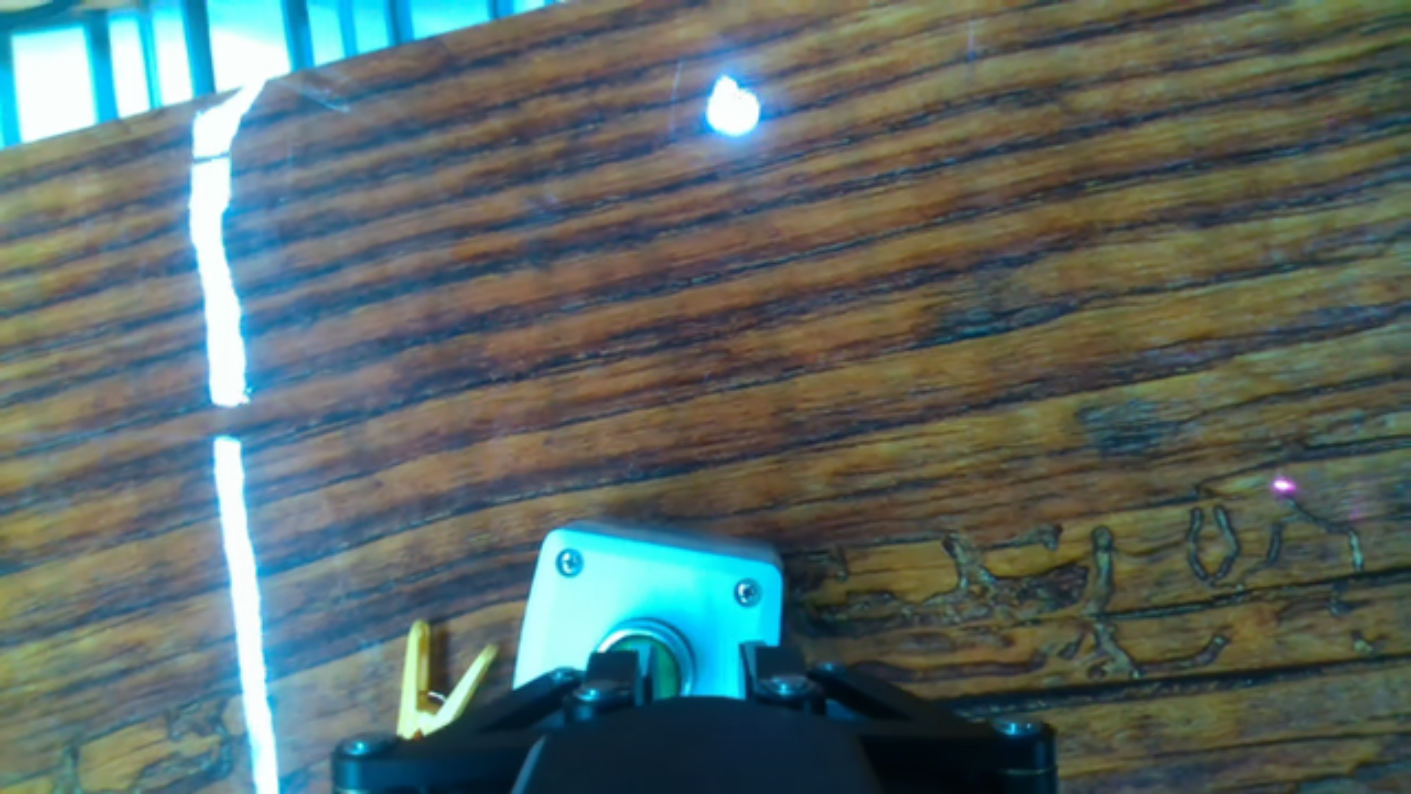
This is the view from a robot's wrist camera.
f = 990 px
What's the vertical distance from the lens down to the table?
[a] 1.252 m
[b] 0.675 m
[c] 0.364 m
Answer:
c
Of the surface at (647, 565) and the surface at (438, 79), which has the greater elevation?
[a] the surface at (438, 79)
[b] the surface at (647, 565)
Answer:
b
